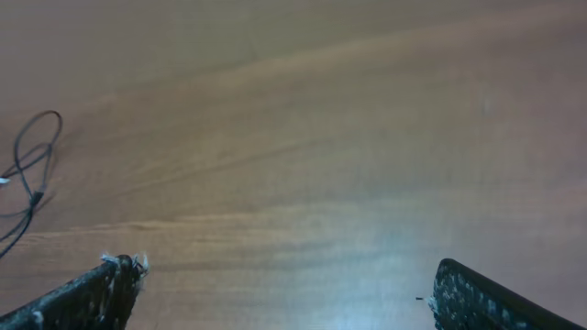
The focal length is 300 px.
measured depth of the point at (x=212, y=137)	21.9 in
depth of the point at (x=386, y=47)	22.5 in
est. distance the point at (x=164, y=40) to the point at (x=473, y=103)	23.8 in
larger camera distance the point at (x=430, y=105) or the point at (x=164, y=40)	The point at (x=164, y=40)
depth at the point at (x=484, y=178)	14.9 in
estimated depth of the point at (x=473, y=103)	17.7 in
